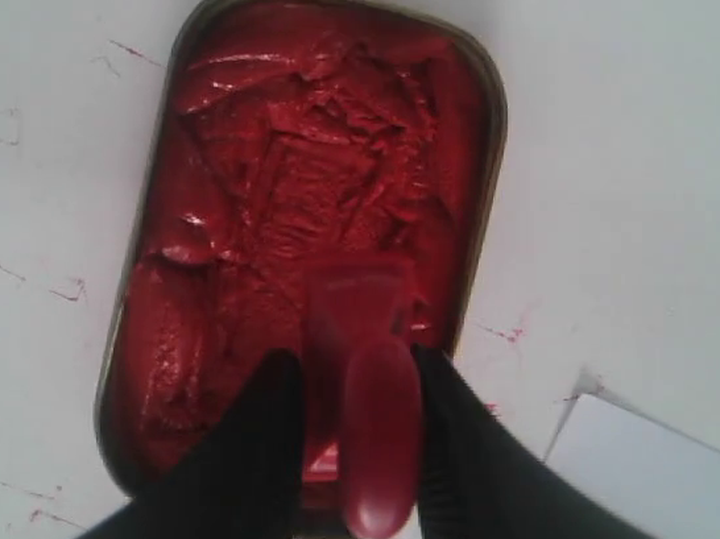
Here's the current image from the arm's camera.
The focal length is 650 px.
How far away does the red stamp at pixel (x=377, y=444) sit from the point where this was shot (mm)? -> 94 mm.
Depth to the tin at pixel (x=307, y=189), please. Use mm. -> 167 mm.
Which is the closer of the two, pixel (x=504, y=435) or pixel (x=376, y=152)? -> Pixel (x=504, y=435).
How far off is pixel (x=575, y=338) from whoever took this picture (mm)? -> 194 mm.
